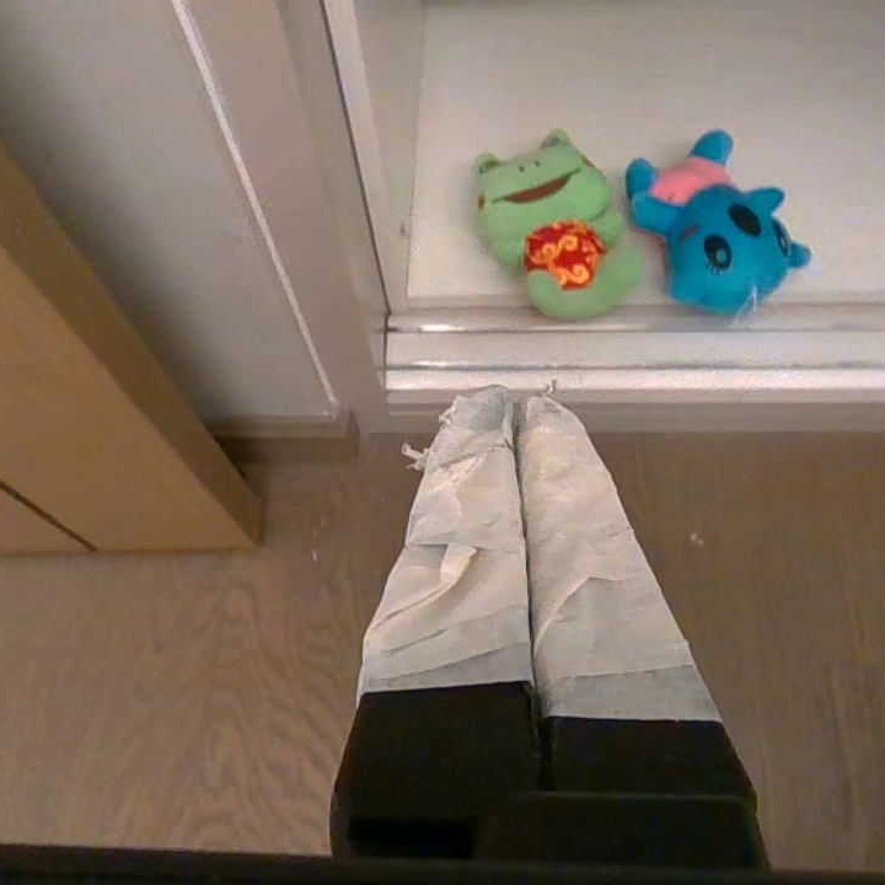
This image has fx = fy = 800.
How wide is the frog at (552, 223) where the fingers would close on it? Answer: 11.9 cm
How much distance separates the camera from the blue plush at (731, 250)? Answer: 67.8 cm
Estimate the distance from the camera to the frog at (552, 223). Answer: 72.1 cm
